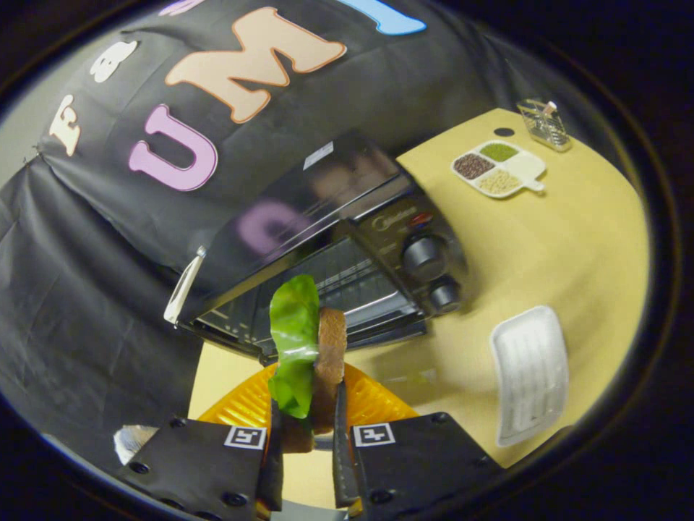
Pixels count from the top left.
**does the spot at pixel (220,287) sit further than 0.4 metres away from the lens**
no

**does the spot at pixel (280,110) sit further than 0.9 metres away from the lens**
no

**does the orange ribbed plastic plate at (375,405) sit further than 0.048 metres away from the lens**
yes

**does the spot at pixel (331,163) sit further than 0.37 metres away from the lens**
no

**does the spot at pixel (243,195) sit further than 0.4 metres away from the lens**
yes

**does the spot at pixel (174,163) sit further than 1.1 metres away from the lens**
no

